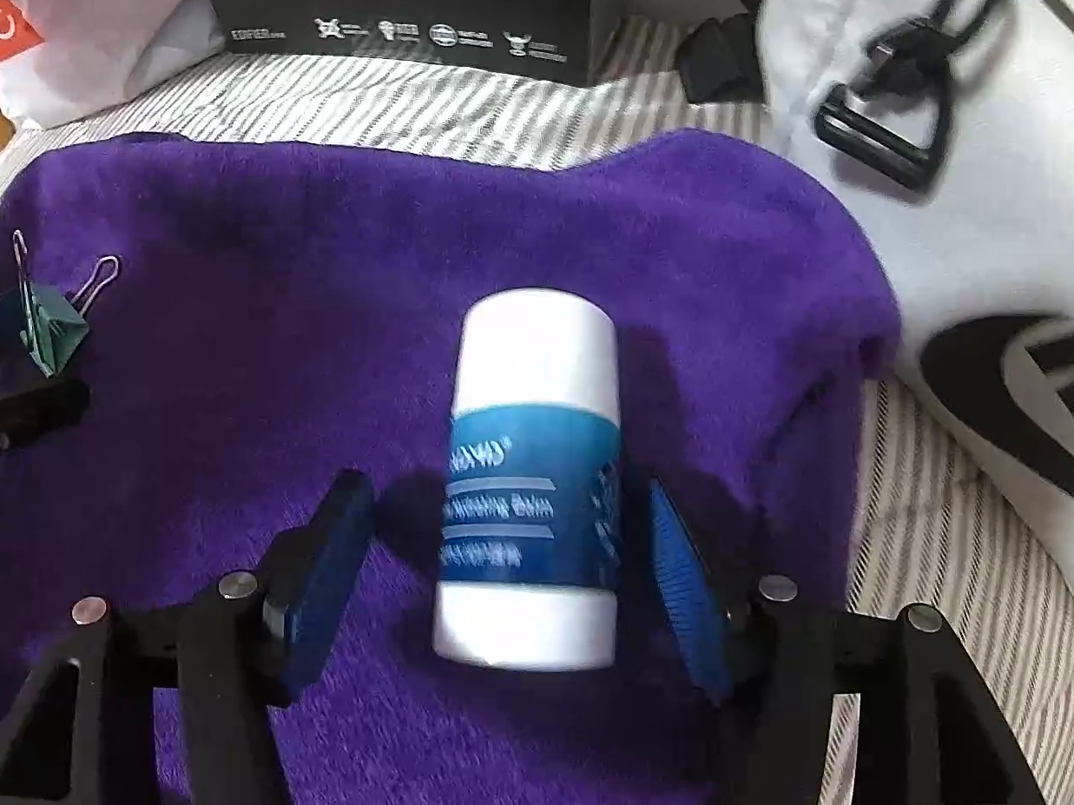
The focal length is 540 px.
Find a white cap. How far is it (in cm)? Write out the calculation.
Pixel: (533, 346)
Edges: (460, 350), (616, 359)
Apparent size = √((616 − 460)² + (359 − 350)²) = 156 px
Physical size ≈ 3.4 cm
Distance from the camera = focal length × physical size / apparent size = 540 × 3.4 / 156 = 11.8 cm
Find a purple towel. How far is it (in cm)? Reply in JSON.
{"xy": [273, 339], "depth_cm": 15.2}
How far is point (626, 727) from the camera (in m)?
0.098
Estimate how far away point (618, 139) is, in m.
0.195
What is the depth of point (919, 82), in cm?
7.7
